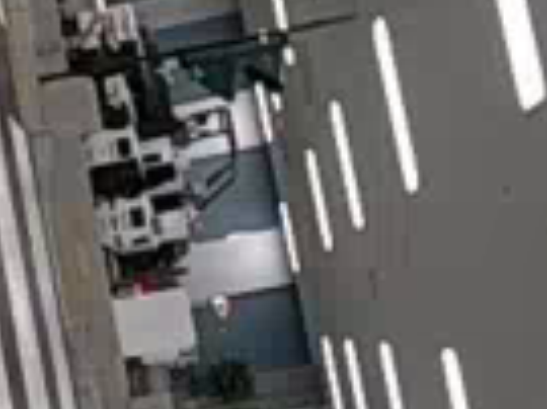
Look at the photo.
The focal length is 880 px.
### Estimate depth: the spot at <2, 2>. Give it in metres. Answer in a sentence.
The camera is separated from the spot at <2, 2> by 6.546 m.

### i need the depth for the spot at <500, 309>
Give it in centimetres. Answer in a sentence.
Looking through the camera, the spot at <500, 309> is about 537.5 cm away.

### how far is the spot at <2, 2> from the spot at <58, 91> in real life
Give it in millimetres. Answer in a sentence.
Between the spot at <58, 91> and the spot at <2, 2>, the distance is 788 mm.

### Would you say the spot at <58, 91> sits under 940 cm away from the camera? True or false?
true

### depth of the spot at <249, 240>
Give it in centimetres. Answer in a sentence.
Seen from the camera, the spot at <249, 240> lies at a depth of 1471.2 cm.

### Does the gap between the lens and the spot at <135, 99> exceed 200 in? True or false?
true

